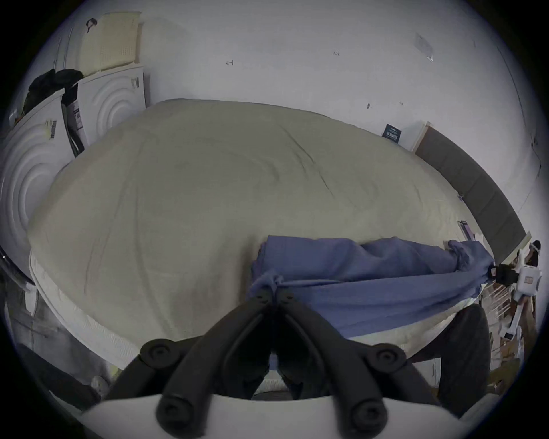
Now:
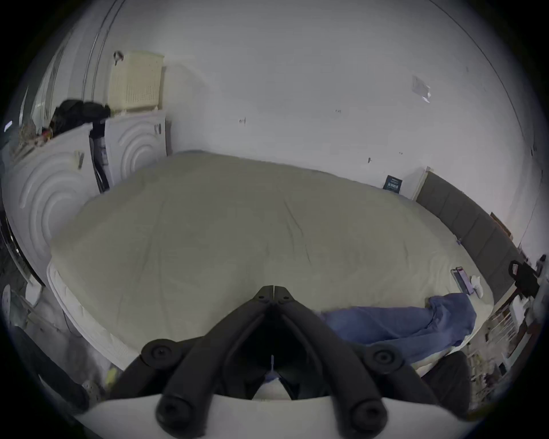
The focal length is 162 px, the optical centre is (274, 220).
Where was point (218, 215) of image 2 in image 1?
[208, 143]
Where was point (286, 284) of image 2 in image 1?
[305, 210]
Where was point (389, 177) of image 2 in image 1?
[388, 125]
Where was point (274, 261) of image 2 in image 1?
[286, 184]
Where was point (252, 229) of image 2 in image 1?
[252, 153]
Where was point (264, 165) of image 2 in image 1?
[256, 105]
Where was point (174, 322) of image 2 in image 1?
[152, 278]
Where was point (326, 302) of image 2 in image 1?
[357, 233]
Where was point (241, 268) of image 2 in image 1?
[244, 193]
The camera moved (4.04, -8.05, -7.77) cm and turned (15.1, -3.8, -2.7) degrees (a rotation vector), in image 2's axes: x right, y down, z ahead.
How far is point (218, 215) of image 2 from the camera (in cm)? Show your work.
Match in image 1: (208, 143)
Lens distortion: too large to triangulate
Depth by eye ~ 46.6 cm
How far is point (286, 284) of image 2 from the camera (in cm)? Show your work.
Match in image 1: (305, 210)
Lens distortion: small
Without the rotation = (305, 210) rotated by (-15.1, 3.8, 2.7) degrees = (317, 255)
Parallax in x = 317 - 286 = 31 px
Pixels from centre = 317 - 274 = 43 px
Depth = (focal length * move right - pixels from centre * move ahead) / parallax = (162 * 4.04 - 43 * (-7.77)) / 31 = (654.48 - (-334.11)) / 31 = 988.59 / 31 = 31.9 cm
